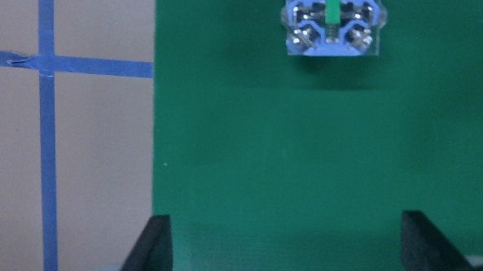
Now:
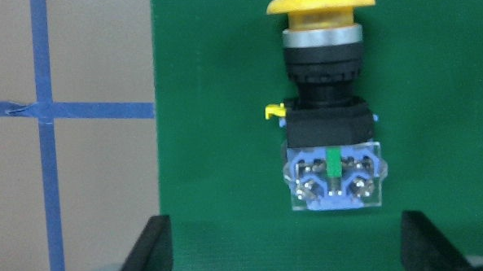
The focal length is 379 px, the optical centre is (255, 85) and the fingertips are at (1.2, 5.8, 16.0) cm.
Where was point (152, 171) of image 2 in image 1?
[149, 138]
